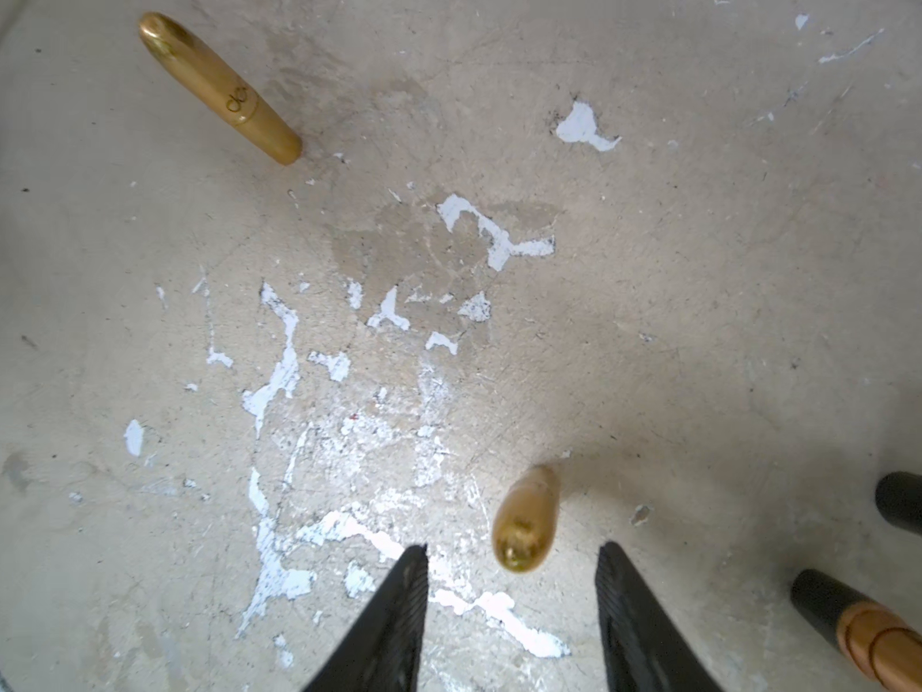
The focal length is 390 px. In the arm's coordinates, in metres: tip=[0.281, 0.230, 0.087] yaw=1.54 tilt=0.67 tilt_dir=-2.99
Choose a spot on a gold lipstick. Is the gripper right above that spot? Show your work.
Gold lipstick: pixel (525, 523)
Where the gripper would land: (513, 558)
Offset right in the image ≈ 0.003 m
Offset up in the image ≈ 0.008 m
Image right, in the arm's axes = (cos(yaw), sin(yaw)) = (cos(1.54), sin(1.54)) = (0.031, 1.000)
Image up, in the arm's axes = (-sin(yaw), cos(yaw)) = (-1.000, 0.031)
Move = offset right · image right + offset up · image up = 0.003 · (0.031, 1.000) + 0.008 · (-1.000, 0.031) = (-0.008, 0.003) m
Target = tip + move = (0.281, 0.230) + (-0.008, 0.003) = (0.273, 0.233) m
Distance to move = √((-0.008)² + 0.003²) = 0.009 m
Lined up (within 0.02 m)? 0.009 < 0.02, so yes
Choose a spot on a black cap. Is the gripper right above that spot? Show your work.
Black cap: pixel (823, 602)
Where the gripper would land: (513, 558)
Offset right in the image ≈ 0.101 m
Offset up in the image ≈ -0.024 m
Image right, in the arm's axes = (cos(yaw), sin(yaw)) = (cos(1.54), sin(1.54)) = (0.031, 1.000)
Image up, in the arm's axes = (-sin(yaw), cos(yaw)) = (-1.000, 0.031)
Move = offset right · image right + offset up · image up = 0.101 · (0.031, 1.000) + (-0.024) · (-1.000, 0.031) = (0.027, 0.100) m
Target = tip + move = (0.281, 0.230) + (0.027, 0.100) = (0.308, 0.330) m
Distance to move = √(0.027² + 0.100²) = 0.104 m
Lined up (within 0.02 m)? 0.104 ≥ 0.02, so no
